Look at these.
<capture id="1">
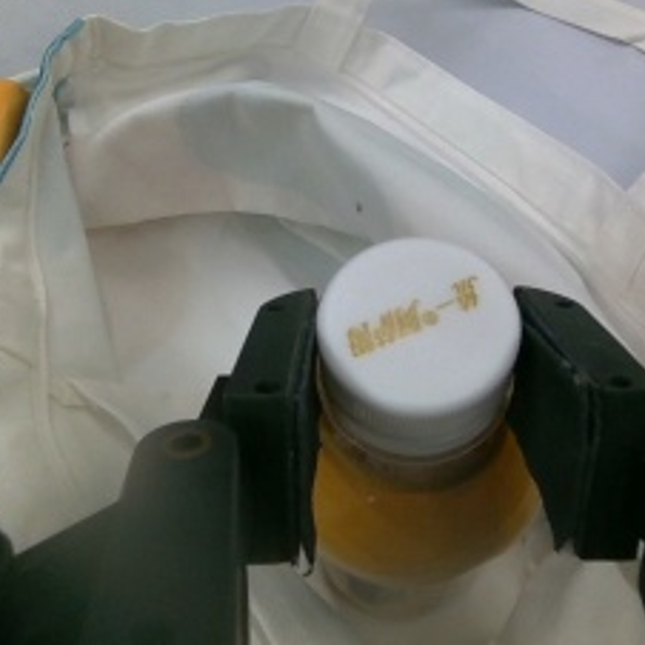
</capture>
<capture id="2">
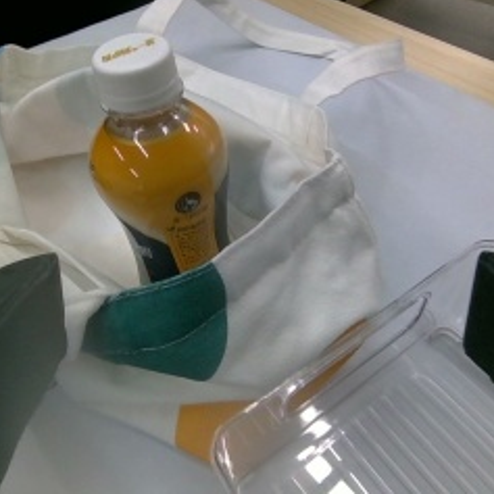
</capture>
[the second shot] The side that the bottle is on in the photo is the left.
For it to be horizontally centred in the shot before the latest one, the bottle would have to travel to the left.
